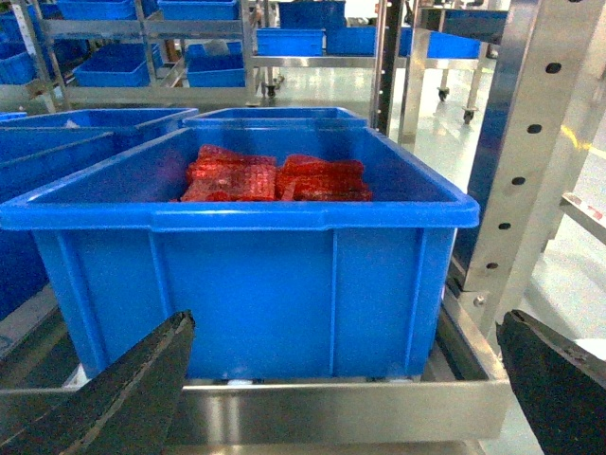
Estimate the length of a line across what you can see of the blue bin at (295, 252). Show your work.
Physical size ≈ 30.8 cm
Endpoints: (41, 252), (449, 252)
Size in the image = 449 - 41 = 408 px
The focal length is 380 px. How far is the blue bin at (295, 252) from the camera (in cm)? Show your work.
Depth = focal length × physical size / size in the image = 380 × 30.8 / 408 = 28.7 cm
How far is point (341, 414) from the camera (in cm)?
31.9
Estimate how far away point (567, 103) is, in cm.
31.9
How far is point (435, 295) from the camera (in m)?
0.307
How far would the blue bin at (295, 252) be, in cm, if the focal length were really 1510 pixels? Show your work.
Depth = focal length × physical size / size in the image = 1510 × 30.8 / 408 = 114.0 cm
